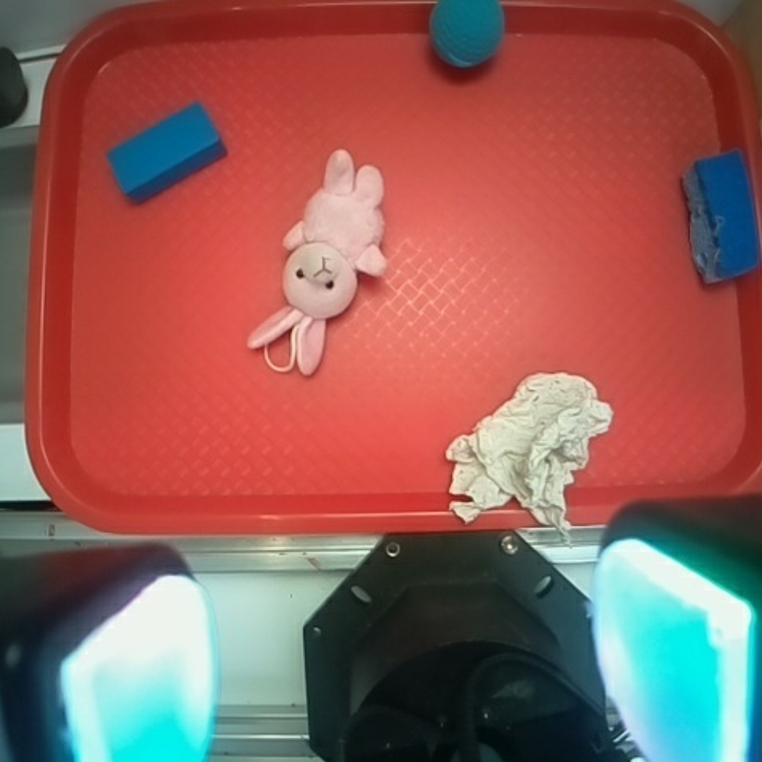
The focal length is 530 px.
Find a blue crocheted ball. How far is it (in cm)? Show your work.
Pixel: (467, 31)
Edges: (430, 35), (502, 35)
Span in the image = 502 − 430 = 72 px
True span ≈ 3.9 cm
Distance = focal length × true span ÷ span in the image = 530 × 3.9 ÷ 72 = 28.7 cm
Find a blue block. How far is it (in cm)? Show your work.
Pixel: (166, 151)
Edges: (117, 180), (215, 125)
Span in the image = √((215 − 117)² + (180 − 125)²) = 112 px
True span ≈ 6.0 cm
Distance = focal length × true span ÷ span in the image = 530 × 6.0 ÷ 112 = 28.4 cm
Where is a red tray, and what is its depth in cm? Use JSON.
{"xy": [403, 482], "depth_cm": 27.9}
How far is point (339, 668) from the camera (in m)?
0.254
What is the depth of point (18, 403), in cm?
28.1
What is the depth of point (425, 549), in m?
0.262
